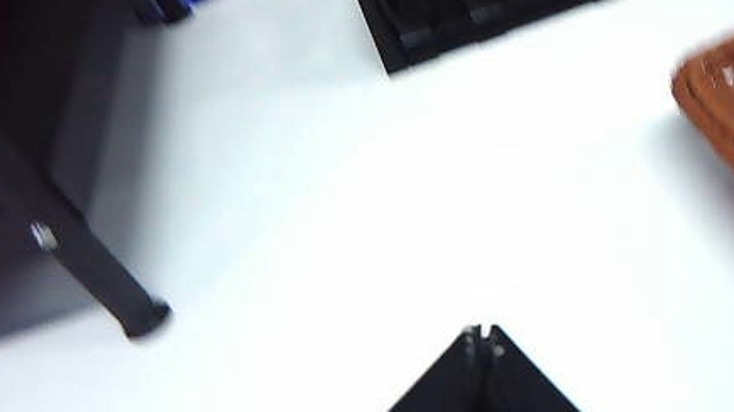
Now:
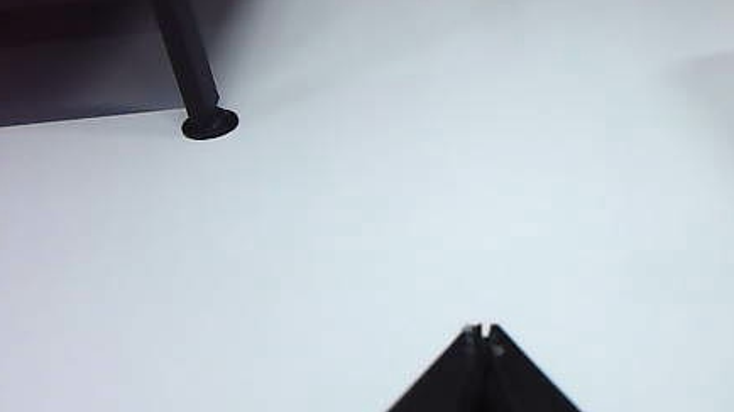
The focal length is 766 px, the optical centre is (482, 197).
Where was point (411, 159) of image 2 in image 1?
[327, 328]
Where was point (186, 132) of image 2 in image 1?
[127, 336]
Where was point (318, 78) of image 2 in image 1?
[235, 233]
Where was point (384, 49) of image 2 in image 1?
[290, 181]
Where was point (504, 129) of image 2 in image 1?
[406, 273]
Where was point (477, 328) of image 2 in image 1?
on the gripper
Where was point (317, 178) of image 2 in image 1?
[247, 368]
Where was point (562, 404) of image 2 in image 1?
on the gripper
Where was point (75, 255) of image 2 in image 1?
out of view
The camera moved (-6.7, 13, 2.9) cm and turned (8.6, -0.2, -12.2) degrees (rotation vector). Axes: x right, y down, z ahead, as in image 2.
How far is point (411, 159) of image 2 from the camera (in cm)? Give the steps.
In image 1: (327, 328)
Lens distortion: small
With the camera's turn undone = (327, 328) rotated by (-8.6, 0.2, 12.2) degrees = (287, 412)
Shift in y = 412 - 159 = 253 px
Pixels from centre = 412 - 197 = 215 px
Depth = (focal length * move down - pixels from centre * move ahead) / shift = (766 * 13 - 215 * 2.9) / 253 = (9958 - 623.5) / 253 = 9334.5 / 253 = 36.9 cm
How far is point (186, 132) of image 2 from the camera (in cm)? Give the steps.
In image 1: (127, 336)
Lens distortion: small
With the camera's turn undone = (127, 336) rotated by (-8.6, 0.2, 12.2) degrees = (85, 376)
Shift in y = 376 - 132 = 244 px
Pixels from centre = 376 - 197 = 179 px
Depth = (focal length * move down - pixels from centre * move ahead) / shift = (766 * 13 - 179 * 2.9) / 244 = (9958 - 519.1) / 244 = 9438.9 / 244 = 38.7 cm
